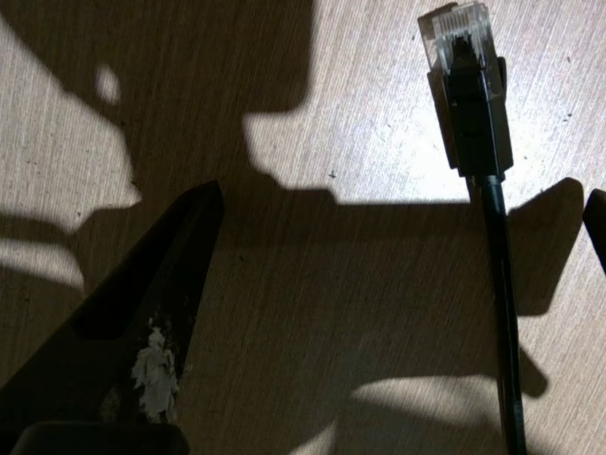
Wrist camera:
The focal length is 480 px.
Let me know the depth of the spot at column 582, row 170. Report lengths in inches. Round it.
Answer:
5 inches
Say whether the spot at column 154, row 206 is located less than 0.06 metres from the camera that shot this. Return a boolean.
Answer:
False
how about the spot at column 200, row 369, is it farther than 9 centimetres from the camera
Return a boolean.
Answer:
True
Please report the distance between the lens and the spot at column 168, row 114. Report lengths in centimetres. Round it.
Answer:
12 centimetres
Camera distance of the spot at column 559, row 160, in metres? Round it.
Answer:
0.12 metres
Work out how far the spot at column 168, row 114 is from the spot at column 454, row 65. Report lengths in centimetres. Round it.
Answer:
7 centimetres
